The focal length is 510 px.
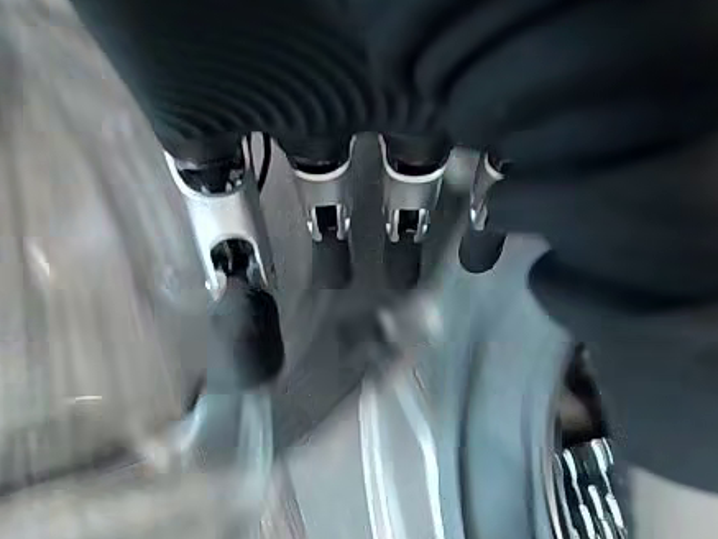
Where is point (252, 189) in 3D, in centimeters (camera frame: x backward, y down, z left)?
(-13.4, -1.9, 2.7)

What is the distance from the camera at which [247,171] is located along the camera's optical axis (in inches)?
5.08

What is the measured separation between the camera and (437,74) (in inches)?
2.80

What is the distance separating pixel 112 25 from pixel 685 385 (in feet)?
0.294

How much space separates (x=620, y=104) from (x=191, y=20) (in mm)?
55

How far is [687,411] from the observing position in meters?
0.061

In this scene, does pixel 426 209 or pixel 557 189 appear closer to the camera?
pixel 557 189

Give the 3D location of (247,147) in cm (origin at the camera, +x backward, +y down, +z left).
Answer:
(-12.5, -2.8, 2.6)

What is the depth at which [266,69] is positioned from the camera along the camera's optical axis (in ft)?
0.274

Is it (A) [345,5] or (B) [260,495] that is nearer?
(A) [345,5]

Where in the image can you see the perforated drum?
(585, 520)

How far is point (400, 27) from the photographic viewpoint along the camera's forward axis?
67mm

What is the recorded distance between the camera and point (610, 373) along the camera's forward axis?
67 millimetres

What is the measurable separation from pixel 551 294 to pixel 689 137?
0.088 ft

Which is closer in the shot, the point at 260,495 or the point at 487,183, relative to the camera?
the point at 487,183

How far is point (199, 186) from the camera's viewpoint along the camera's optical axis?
0.124m

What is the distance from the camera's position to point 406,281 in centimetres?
18.1
